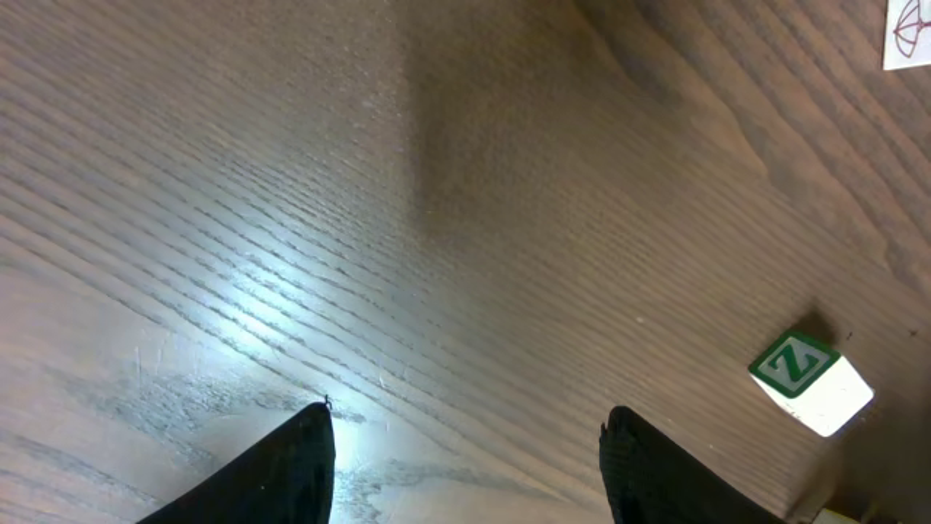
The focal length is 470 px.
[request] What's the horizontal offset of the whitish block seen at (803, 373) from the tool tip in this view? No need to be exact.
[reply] 6 in right, roughly.
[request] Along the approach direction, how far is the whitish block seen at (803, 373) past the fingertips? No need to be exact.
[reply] I'd say 4 in.
